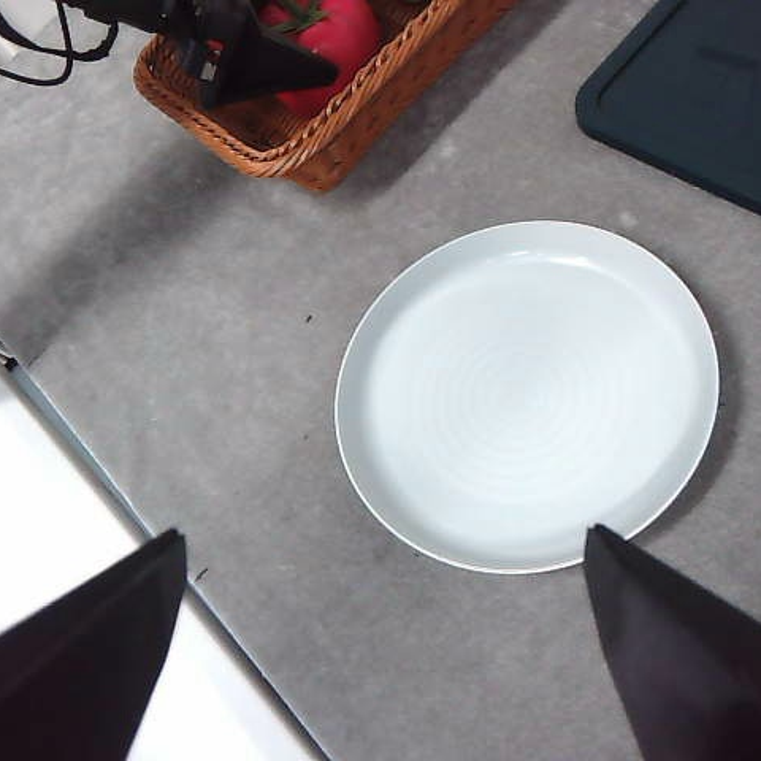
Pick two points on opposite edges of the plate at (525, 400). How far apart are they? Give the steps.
Actual size ≈ 18.5 cm
Opposite edges: (352, 483), (699, 309)
Size in the image = √((699 − 352)² + (483 − 309)²) = 388 px
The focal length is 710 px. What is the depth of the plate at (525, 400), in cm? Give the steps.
Distance = focal length × actual size ÷ size in the image = 710 × 18.5 ÷ 388 = 33.9 cm
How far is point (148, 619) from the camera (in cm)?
10.5
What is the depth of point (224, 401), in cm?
43.0
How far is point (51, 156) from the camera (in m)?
0.60
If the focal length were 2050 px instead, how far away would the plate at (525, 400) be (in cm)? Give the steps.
Distance = focal length × actual size ÷ size in the image = 2050 × 18.5 ÷ 388 = 97.7 cm
